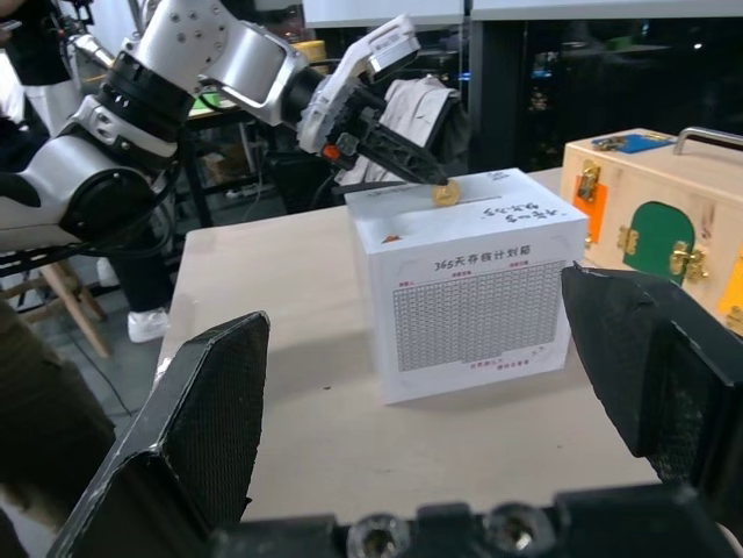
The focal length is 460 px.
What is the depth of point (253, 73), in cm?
34.2
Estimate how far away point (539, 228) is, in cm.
31.9
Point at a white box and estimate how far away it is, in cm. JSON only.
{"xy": [463, 280], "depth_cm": 33.5}
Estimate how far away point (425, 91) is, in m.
1.352
